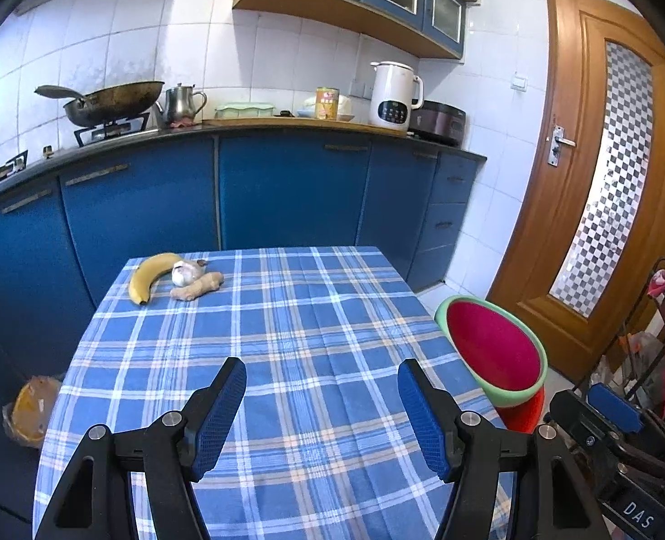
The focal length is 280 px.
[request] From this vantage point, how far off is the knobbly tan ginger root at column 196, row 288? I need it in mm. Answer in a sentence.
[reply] From the viewpoint of this photo, the knobbly tan ginger root at column 196, row 288 is 402 mm away.
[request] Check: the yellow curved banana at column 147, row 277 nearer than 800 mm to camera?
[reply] yes
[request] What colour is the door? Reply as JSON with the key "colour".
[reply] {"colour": "brown"}
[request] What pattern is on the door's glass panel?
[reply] It has a checkered pattern of small light and dark squares.
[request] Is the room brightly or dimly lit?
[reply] The room is brightly lit.
